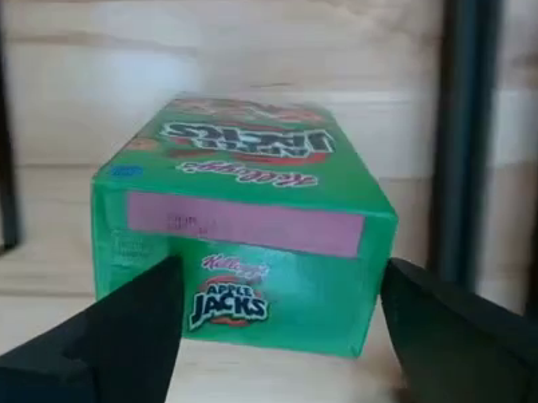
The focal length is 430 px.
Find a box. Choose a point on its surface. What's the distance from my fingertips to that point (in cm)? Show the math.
Where the fingertips would meet: at (285, 277), depth ≈ 10.9 cm
Box: at (237, 188), depth ≈ 10.0 cm
Ahead = object depth - fingertip depth = 10.0 - 10.9 = -0.9 cm
Right of the fingertips ≈ -1.2 cm
Down from the fingertips ≈ -2.2 cm
Distance = √(ahead² + right² + down²) = √((-0.9)² + (-1.2)² + (-2.2)²) = 2.7 cm
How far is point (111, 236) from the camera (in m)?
0.099
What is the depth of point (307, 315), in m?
0.101
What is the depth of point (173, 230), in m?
0.097
